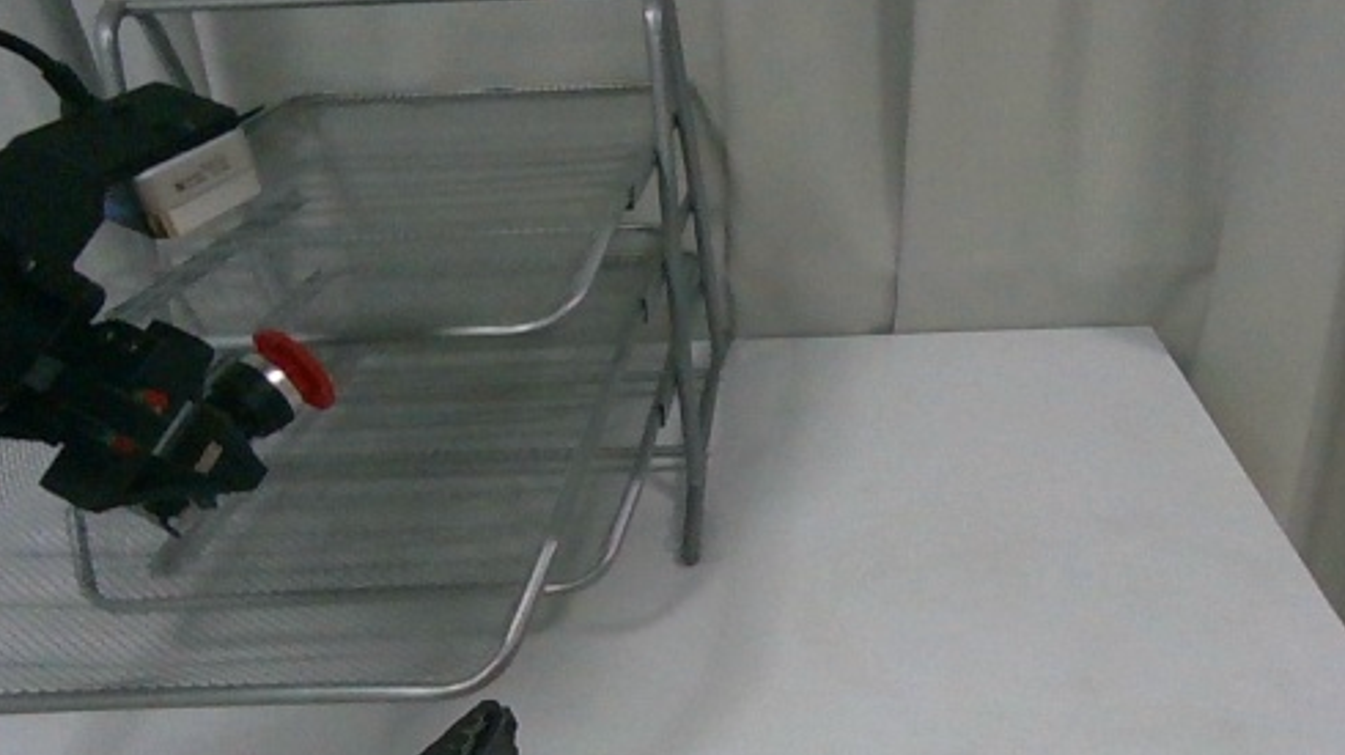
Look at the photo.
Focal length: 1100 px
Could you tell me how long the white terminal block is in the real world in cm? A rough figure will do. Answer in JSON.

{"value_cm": 4}

